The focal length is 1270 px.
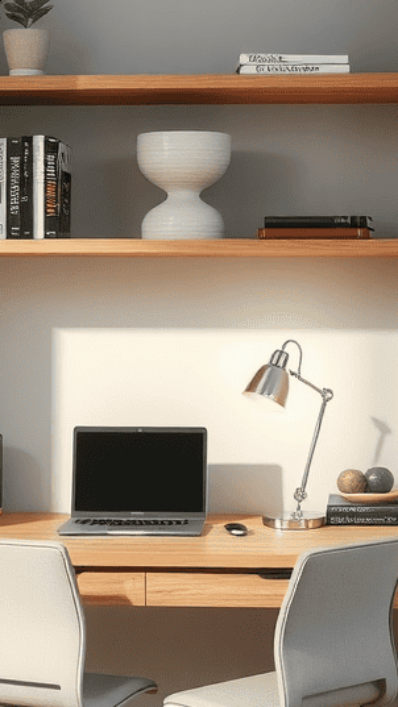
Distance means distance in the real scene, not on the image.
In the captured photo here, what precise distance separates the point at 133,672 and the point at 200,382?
2.78 feet

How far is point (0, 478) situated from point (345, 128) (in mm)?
1372

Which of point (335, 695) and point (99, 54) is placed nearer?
point (335, 695)

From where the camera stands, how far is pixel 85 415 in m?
3.63

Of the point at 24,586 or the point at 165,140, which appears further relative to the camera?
the point at 165,140

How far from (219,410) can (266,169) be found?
27.3 inches

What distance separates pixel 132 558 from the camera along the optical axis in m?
3.04

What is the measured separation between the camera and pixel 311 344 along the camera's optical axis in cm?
359

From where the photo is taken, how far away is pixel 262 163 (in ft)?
11.8

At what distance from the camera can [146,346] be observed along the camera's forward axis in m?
3.61

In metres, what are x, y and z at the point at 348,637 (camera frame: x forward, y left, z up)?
(2.83, -0.33, -0.63)

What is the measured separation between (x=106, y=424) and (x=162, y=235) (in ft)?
2.00

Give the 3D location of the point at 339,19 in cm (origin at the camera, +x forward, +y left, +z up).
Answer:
(358, -39, 94)

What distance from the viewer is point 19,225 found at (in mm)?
3327

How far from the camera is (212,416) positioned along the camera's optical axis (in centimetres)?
361

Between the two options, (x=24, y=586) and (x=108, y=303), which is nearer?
(x=24, y=586)

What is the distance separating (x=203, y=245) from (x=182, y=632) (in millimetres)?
1124

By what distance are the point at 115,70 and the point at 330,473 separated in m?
1.30

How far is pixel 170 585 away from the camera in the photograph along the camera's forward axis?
9.84 ft

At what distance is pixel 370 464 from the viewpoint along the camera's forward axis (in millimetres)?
3589

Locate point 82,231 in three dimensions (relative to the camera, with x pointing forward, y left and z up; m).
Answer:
(3.62, 0.33, 0.35)
